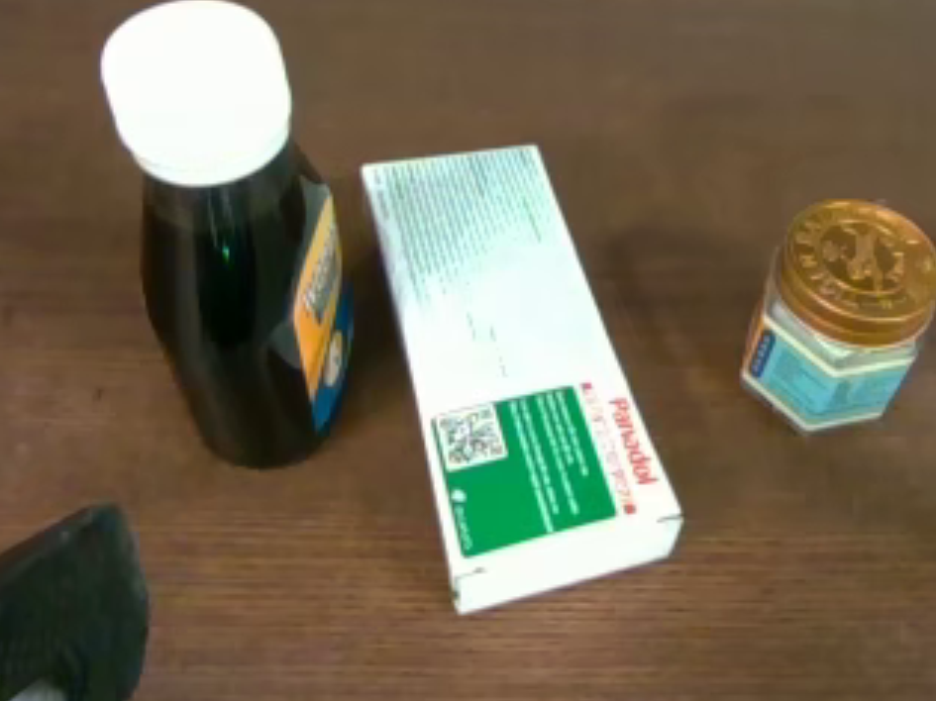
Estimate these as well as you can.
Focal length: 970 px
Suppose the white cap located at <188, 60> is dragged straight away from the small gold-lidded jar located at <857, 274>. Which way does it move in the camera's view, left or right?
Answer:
Left
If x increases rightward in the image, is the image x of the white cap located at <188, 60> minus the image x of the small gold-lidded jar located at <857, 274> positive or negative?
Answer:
Negative
